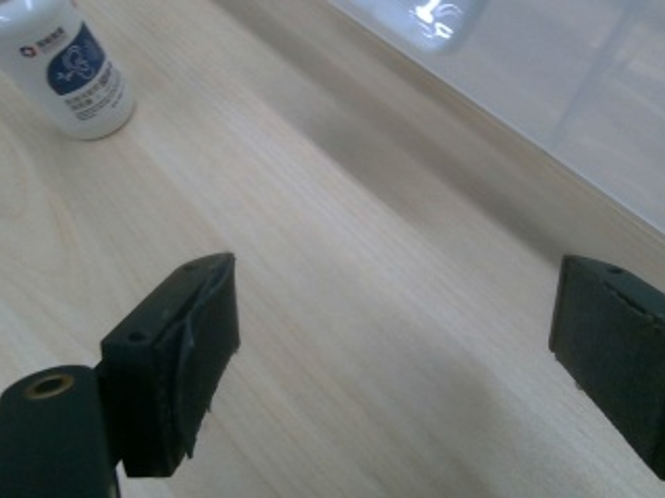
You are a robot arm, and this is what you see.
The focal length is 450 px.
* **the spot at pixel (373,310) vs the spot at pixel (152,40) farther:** The spot at pixel (152,40)
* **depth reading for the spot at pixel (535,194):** 154 millimeters
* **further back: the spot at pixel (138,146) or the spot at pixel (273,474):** The spot at pixel (138,146)
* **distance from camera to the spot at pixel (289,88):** 180 millimeters
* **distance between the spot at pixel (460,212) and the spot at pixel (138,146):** 121 millimeters
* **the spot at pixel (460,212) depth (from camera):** 153 millimeters
